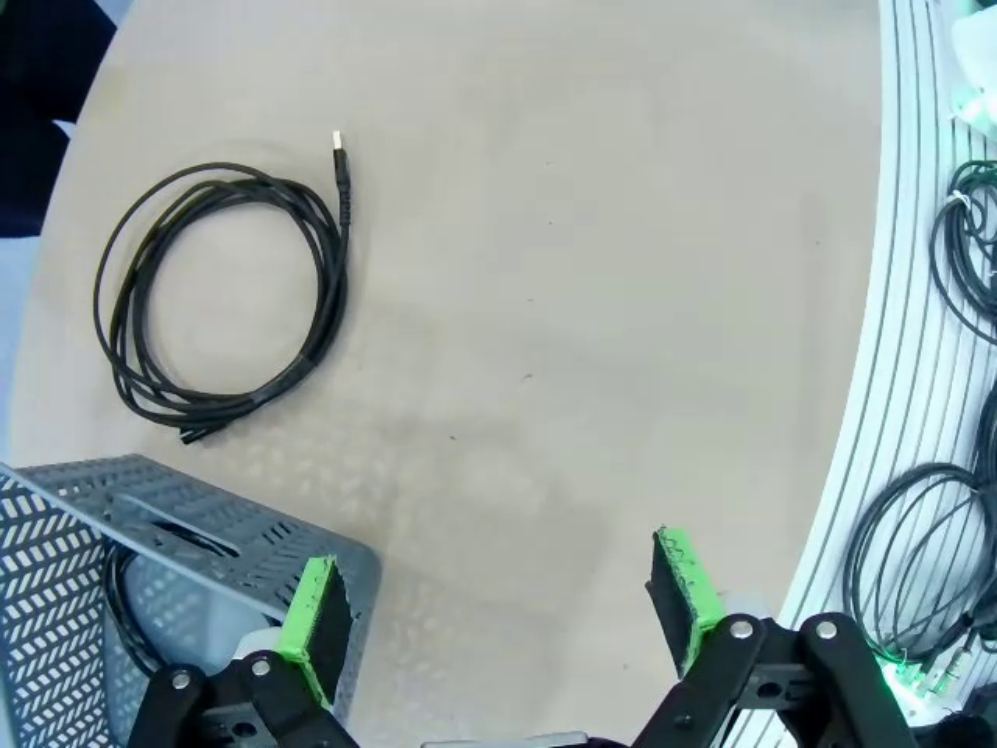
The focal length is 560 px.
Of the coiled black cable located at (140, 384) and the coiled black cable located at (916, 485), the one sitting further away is the coiled black cable located at (916, 485).
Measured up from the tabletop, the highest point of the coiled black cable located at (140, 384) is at 0.023 meters.
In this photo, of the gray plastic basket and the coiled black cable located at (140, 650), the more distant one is the coiled black cable.
